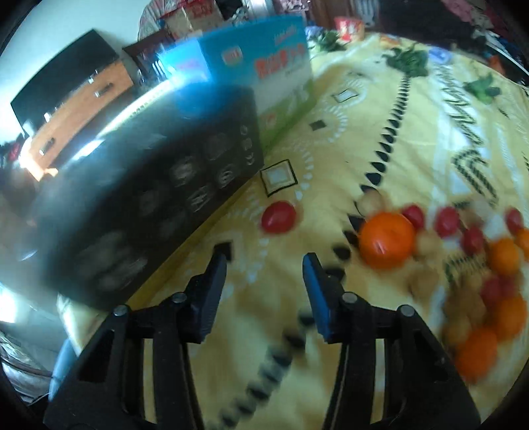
From this photo, how wide is the small red fruit in millimeters? Tell me briefly.
Answer:
That'd be about 30 millimetres.
How do the yellow bedspread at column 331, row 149 and the black shaver box compare, which is closer to the camera? Tell me briefly.
Answer:
The black shaver box, it seems.
Of the blue carton and the orange, which lies nearer to the camera? Tell me briefly.
Answer:
The orange is closer.
